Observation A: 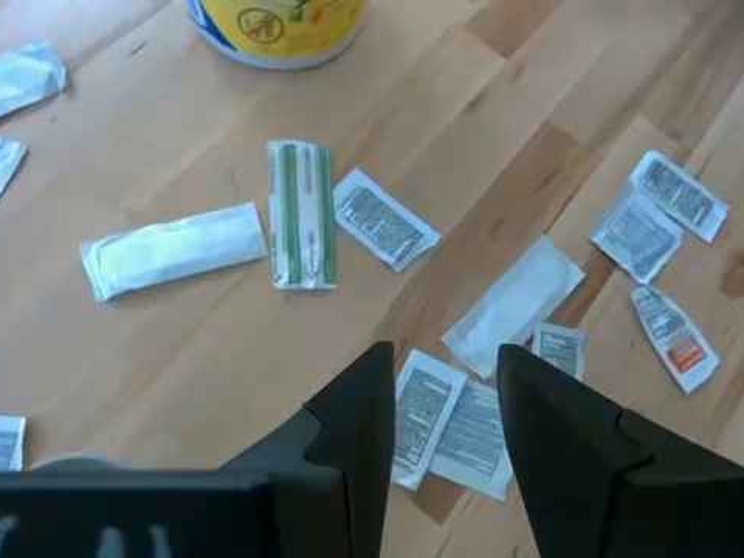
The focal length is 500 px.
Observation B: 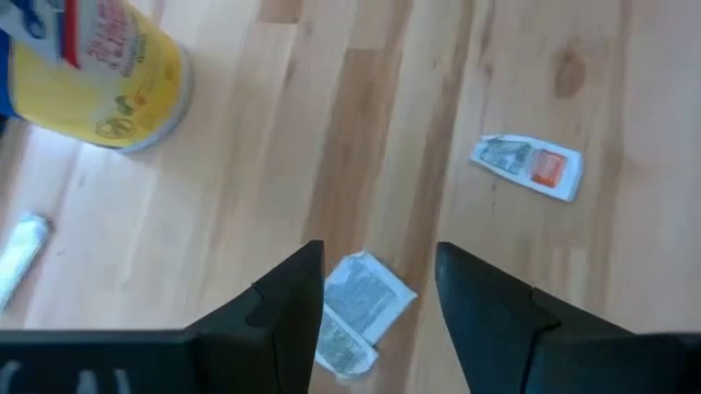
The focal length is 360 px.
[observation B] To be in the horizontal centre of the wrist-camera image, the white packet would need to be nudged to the left.
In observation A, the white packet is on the left.
